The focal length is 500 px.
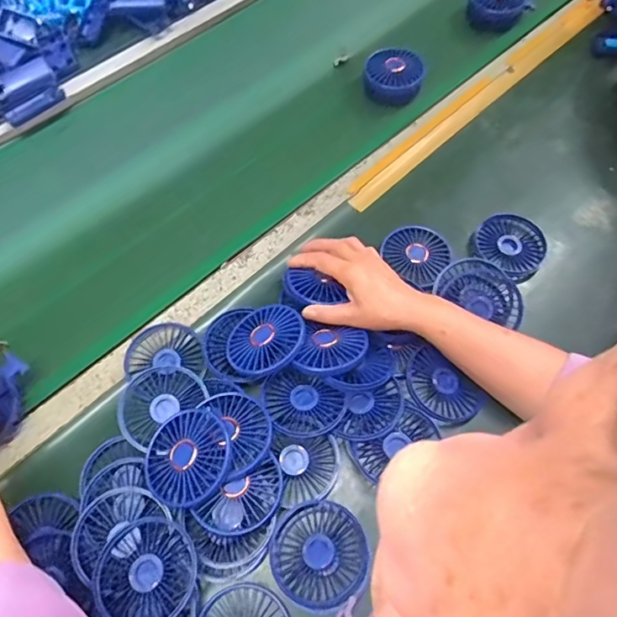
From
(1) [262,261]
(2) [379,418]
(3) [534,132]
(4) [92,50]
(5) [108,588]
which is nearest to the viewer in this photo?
(5) [108,588]

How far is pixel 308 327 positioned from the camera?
0.529 m

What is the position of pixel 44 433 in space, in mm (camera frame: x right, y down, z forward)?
(-278, 131, 522)

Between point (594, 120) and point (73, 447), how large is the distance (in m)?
0.811

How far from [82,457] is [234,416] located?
168mm

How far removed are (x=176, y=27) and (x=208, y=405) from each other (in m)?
0.650

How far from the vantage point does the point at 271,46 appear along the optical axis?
2.702 ft

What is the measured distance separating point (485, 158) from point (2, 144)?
2.249ft

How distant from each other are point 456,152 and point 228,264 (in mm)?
351

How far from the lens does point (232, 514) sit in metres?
0.460

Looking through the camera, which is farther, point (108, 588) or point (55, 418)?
point (55, 418)

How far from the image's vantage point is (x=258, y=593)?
1.494ft

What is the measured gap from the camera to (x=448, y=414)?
0.518m

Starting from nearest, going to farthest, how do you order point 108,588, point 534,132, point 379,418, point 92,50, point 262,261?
point 108,588, point 379,418, point 262,261, point 534,132, point 92,50

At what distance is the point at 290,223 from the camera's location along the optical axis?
63.5cm

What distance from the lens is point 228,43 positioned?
80.4 centimetres

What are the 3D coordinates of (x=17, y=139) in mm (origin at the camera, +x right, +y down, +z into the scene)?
(-425, -247, 723)

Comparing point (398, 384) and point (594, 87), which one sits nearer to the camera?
point (398, 384)

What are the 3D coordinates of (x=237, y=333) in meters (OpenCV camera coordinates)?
(-0.077, 0.027, 0.540)

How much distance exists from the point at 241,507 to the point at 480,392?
0.272 m

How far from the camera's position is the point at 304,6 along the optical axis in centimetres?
83.7

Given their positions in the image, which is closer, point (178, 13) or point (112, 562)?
point (112, 562)

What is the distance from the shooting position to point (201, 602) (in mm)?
442
